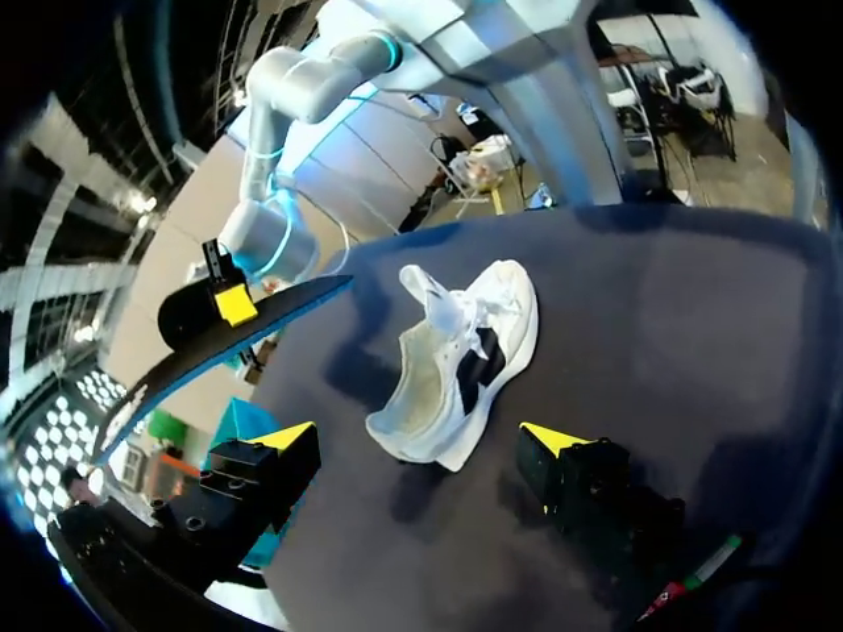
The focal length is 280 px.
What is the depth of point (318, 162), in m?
1.973
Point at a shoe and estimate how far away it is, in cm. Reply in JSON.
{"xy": [472, 342], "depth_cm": 29.4}
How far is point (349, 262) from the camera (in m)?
0.922
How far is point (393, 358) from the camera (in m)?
0.502
